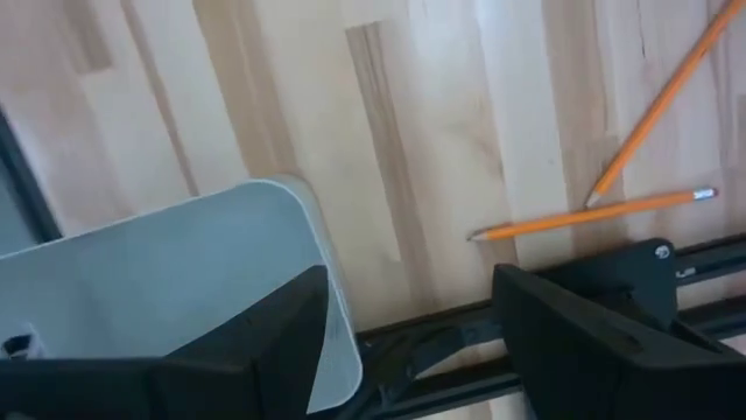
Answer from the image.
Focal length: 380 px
side shift to align with the pencil seen at (667, 200): Right 21 centimeters.
forward reach from fingertips to the pencil seen at (667, 200): 18 centimeters.
